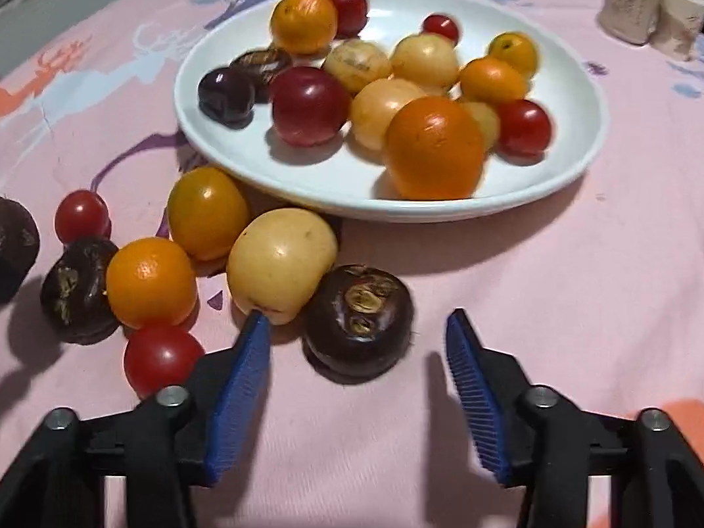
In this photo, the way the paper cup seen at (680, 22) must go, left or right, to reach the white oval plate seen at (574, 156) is left.
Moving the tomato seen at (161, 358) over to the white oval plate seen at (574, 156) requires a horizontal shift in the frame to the right.
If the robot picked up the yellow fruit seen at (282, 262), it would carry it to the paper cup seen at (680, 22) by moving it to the right in the frame.
